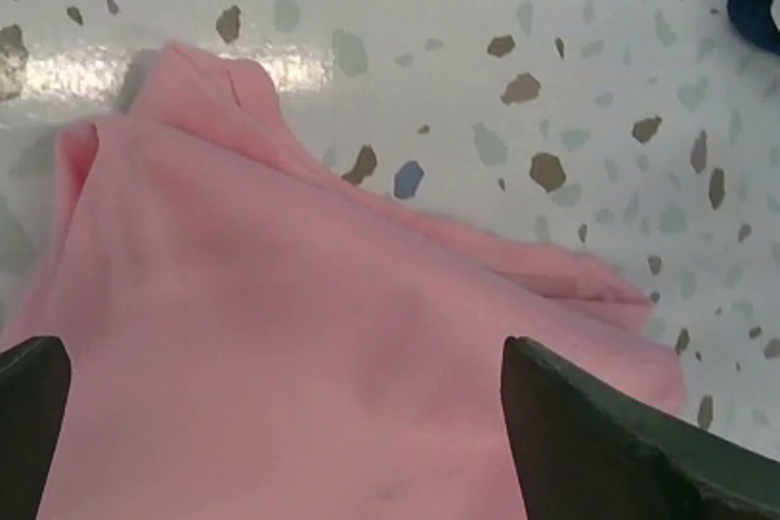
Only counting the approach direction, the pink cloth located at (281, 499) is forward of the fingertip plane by 18 mm.
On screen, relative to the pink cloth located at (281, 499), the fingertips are higher.
